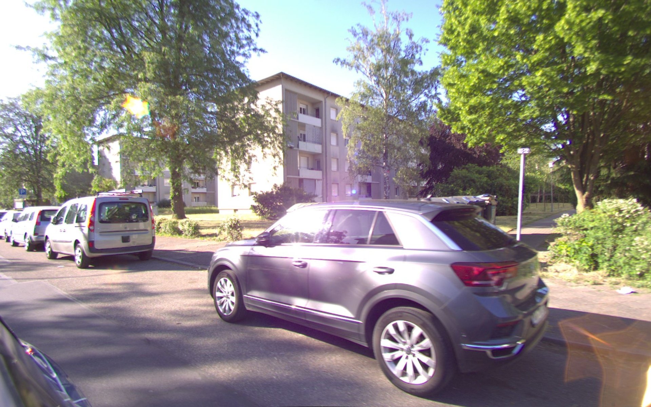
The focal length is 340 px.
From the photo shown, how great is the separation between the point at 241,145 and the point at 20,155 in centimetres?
4135

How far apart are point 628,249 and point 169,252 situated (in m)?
10.8

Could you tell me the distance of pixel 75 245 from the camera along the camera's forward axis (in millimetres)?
8762

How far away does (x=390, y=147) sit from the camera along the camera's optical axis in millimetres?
26577

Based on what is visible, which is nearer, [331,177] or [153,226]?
[153,226]

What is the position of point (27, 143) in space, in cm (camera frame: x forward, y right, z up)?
(4831, -4178, 822)

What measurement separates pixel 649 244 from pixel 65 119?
25087 millimetres

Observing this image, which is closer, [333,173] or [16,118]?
[333,173]

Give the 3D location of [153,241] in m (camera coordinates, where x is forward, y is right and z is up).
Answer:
(9.33, -4.61, -1.06)

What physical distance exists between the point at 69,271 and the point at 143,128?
1081 cm

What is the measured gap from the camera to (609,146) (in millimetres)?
9477

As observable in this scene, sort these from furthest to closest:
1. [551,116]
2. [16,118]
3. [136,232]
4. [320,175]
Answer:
[16,118] > [320,175] > [551,116] > [136,232]

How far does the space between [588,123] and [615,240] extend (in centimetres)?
499

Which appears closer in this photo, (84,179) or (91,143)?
(91,143)

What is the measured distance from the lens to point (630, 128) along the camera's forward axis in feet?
30.7

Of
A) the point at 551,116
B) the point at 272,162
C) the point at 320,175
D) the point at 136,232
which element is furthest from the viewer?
the point at 320,175

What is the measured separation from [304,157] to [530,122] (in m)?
28.4

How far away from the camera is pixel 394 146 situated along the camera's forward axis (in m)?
26.1

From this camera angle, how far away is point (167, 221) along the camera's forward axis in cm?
1536

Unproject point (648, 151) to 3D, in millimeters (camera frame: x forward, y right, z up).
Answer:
(12877, 12471, 1898)

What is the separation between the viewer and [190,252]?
1026 cm

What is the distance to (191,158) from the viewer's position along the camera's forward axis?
18699 mm

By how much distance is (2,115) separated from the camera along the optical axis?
1818 inches
